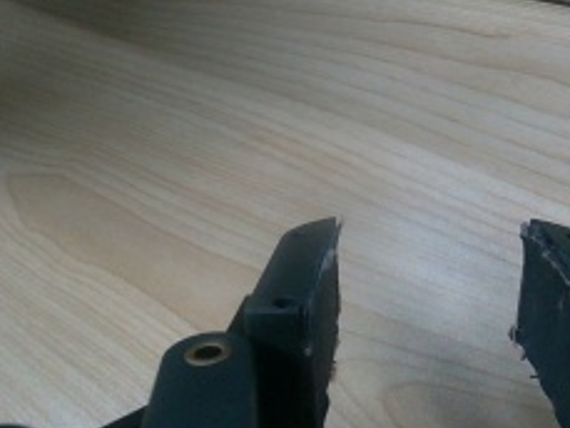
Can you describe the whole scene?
A pale surface with flowing wood grain fills most of the view, with a soft sheen on the right and a darker area at the upper left. Two dark gripper fingers with worn, rough edges reach in from the bottom, spread apart with nothing between them.
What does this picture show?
It shows the two dark jaws of an open gripper above a bare, light wood-grain surface.
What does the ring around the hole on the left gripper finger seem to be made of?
It seems to be made of brass-coloured metal.
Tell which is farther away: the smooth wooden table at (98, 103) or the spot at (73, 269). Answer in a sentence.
Of the smooth wooden table at (98, 103) and the spot at (73, 269), the more distant from the viewpoint is the smooth wooden table at (98, 103).
